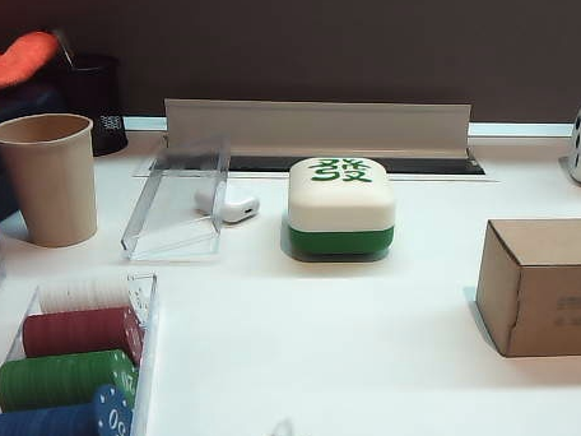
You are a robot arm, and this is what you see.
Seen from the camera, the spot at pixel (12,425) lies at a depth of 10.6 inches.
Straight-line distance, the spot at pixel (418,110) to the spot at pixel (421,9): 4.6 inches.
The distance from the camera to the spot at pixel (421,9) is 26.8 inches.
